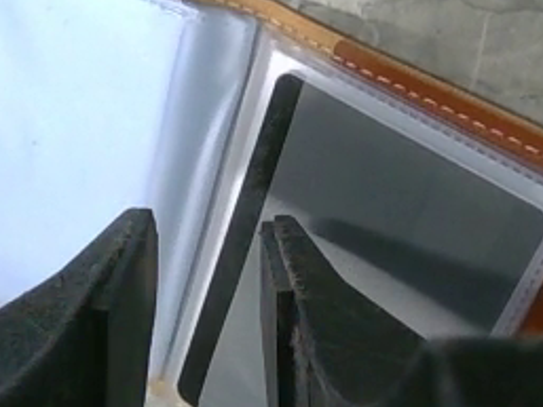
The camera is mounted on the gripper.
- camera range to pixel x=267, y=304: 13.8 cm
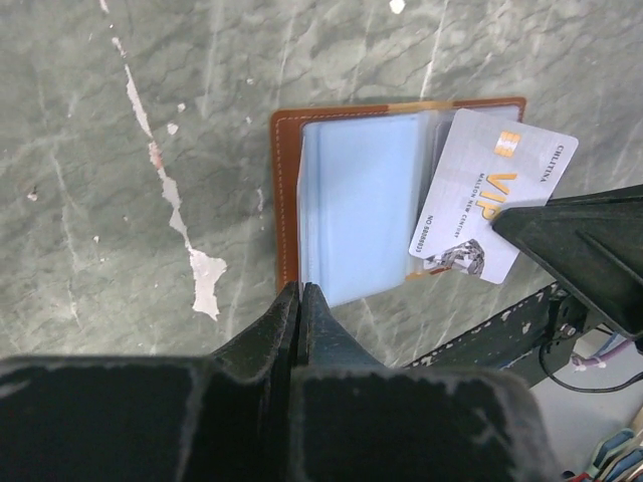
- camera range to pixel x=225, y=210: 17.3 cm
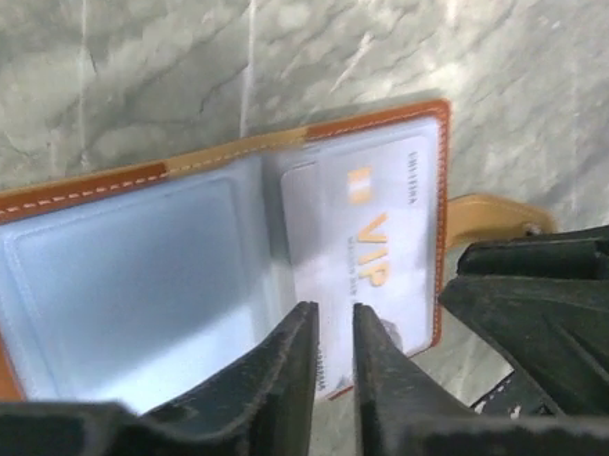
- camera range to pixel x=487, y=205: 21.2 cm
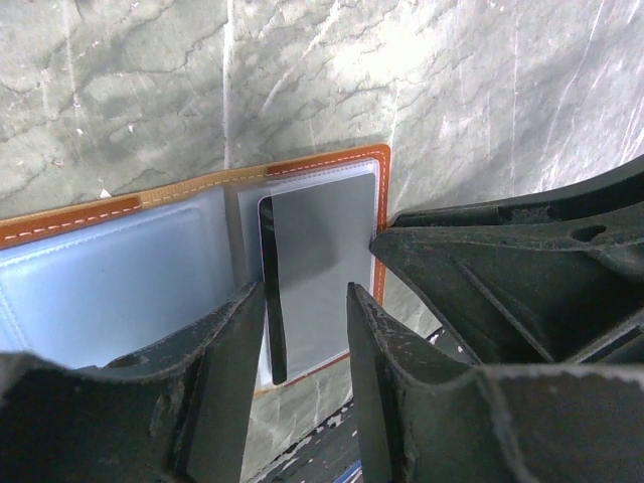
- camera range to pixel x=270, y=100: 13.1 cm
